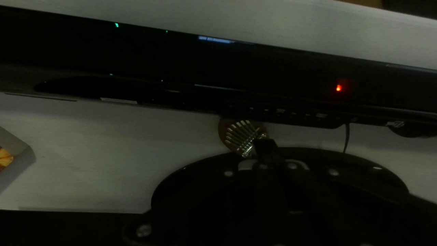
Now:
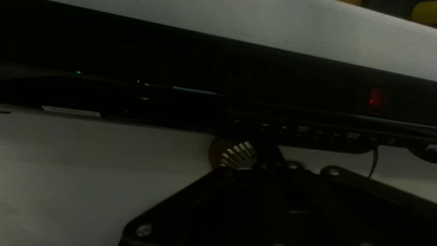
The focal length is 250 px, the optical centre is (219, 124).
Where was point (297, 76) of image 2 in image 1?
[280, 70]
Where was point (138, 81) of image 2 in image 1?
[161, 80]
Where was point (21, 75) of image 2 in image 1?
[87, 78]
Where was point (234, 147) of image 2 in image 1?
[236, 123]
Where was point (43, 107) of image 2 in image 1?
[101, 98]
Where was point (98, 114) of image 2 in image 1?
[135, 102]
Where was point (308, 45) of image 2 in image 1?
[298, 38]
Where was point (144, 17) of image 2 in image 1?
[164, 23]
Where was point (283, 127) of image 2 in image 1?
[265, 109]
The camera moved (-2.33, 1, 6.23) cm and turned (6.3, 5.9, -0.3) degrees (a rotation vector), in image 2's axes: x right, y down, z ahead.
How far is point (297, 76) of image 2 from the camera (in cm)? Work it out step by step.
Same point in image 1: (280, 70)
Lens distortion: small
With the camera's turn undone = (280, 70) rotated by (-6.3, -5.9, 0.3) degrees = (253, 99)
Disparity in x = 253 − 297 = -44 px
Pixels from centre = 253 − 219 = 34 px
Depth = (focal length × move right − pixels from centre × move ahead) ÷ disparity = (250 × (-2.33) − 34 × 6.23) ÷ (-44) = (-582.5 − 211.82) ÷ (-44) = -794.32 ÷ (-44) = 18.1 cm
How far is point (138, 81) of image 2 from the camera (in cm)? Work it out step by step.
Same point in image 1: (161, 80)
Lens distortion: small
With the camera's turn undone = (161, 80) rotated by (-6.3, -5.9, 0.3) degrees = (134, 107)
Disparity in y = 107 − 81 = 26 px
Pixels from centre = 107 − 124 = -17 px
Depth = (focal length × move down − pixels from centre × move ahead) ÷ disparity = (250 × 1 − (-17) × 6.23) ÷ 26 = (250 − (-105.91)) ÷ 26 = 355.91 ÷ 26 = 13.7 cm
